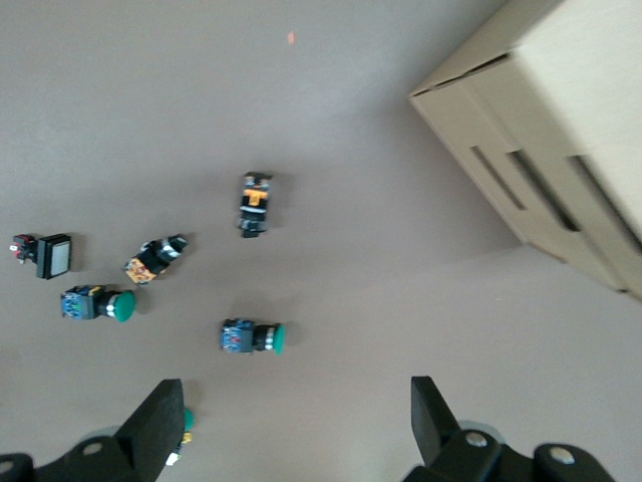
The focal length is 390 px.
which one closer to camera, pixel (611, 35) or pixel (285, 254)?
pixel (611, 35)
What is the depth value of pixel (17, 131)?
449 mm
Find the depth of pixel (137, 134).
453 mm
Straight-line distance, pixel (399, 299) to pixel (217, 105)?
330 mm
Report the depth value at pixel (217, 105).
446 mm
